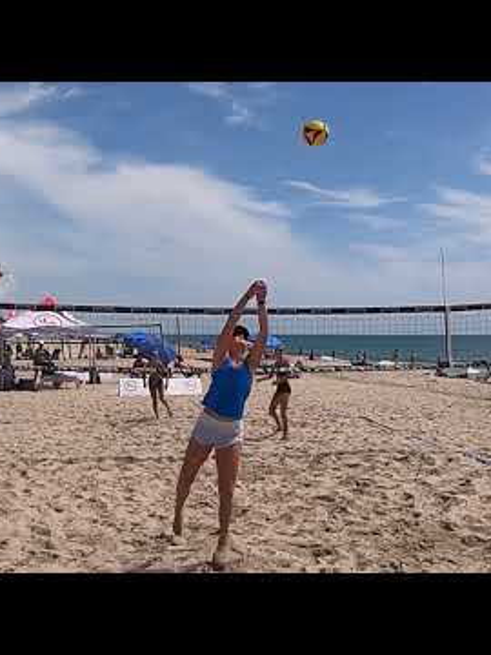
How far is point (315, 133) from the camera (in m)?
5.988
